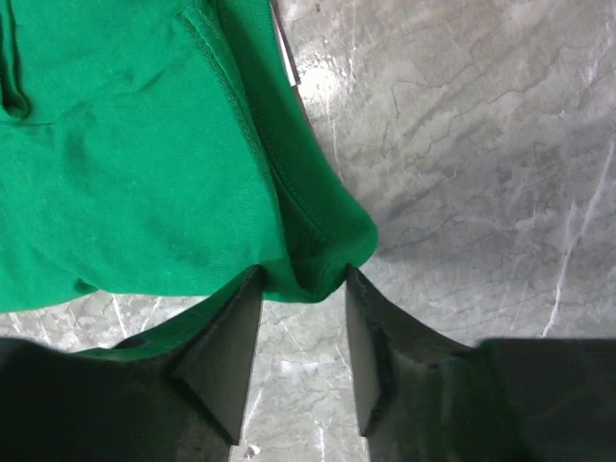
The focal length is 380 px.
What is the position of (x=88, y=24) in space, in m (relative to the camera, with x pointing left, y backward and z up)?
(0.093, -0.153, 0.084)

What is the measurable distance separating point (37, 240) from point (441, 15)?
0.209m

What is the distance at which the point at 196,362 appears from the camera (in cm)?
7.0

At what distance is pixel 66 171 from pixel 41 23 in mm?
64

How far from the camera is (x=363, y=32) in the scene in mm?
131

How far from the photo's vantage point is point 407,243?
0.155 metres

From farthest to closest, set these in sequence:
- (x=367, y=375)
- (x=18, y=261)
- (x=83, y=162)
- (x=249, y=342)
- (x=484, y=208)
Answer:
1. (x=18, y=261)
2. (x=83, y=162)
3. (x=484, y=208)
4. (x=249, y=342)
5. (x=367, y=375)

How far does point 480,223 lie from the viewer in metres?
0.143

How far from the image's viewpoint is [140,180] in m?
0.171

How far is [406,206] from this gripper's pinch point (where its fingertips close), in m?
0.049

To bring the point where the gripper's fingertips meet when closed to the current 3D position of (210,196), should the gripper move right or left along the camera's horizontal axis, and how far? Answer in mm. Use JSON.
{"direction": "left", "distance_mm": 40}

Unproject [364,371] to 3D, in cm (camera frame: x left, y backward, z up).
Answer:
(-1.1, -8.5, -3.2)

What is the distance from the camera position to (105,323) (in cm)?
24.0

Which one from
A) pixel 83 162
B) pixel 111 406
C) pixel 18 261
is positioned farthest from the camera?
pixel 18 261

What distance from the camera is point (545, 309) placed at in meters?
0.148

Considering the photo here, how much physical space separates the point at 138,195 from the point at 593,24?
181 mm

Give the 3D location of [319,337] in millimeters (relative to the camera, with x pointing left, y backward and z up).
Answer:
(-2, -189, -54)

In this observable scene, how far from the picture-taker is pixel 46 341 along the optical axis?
26.9 centimetres

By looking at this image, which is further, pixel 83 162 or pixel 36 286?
pixel 36 286

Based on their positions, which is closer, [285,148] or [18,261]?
[285,148]

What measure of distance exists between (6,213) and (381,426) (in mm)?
241

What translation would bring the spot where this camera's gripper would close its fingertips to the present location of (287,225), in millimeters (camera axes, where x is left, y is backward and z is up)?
(6, -4, 20)

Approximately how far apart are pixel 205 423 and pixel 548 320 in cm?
13.6

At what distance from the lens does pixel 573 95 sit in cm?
11.9

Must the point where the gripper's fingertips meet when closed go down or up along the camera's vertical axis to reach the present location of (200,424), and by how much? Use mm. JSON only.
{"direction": "down", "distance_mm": 20}

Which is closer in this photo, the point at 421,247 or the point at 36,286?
the point at 421,247

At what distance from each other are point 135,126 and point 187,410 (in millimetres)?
134
